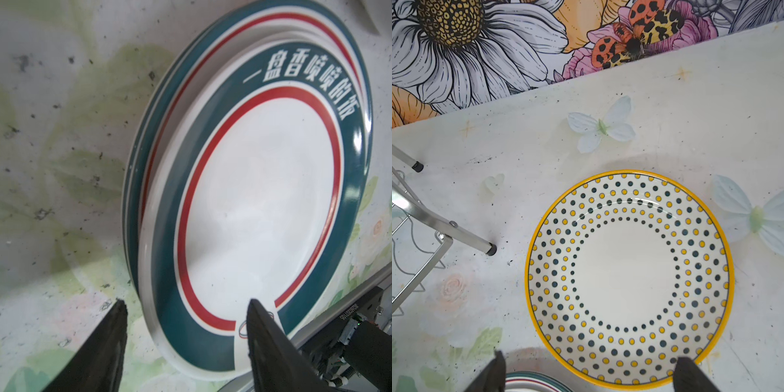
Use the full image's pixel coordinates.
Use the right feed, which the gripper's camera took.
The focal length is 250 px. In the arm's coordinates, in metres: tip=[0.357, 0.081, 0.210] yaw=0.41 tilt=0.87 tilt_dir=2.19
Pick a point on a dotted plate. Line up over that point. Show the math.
Dotted plate: pixel (626, 277)
Spot straight below the gripper: (632, 348)
Offset right in the picture ≈ -0.005 m
Offset up in the picture ≈ 0.069 m
Picture right, in the arm's axes = (cos(yaw), sin(yaw)) = (cos(0.41), sin(0.41)) = (0.917, 0.399)
Picture up, in the arm's axes = (-sin(yaw), cos(yaw)) = (-0.399, 0.917)
Move = offset right · picture right + offset up · picture up = -0.005 · (0.917, 0.399) + 0.069 · (-0.399, 0.917) = (-0.032, 0.061) m
Goal = tip + move = (0.357, 0.081) + (-0.032, 0.061) = (0.325, 0.142) m
Length of the move = √((-0.032)² + 0.061²) = 0.069 m
Lined up before moving (within 0.02 m)? 0.069 ≥ 0.02, so no
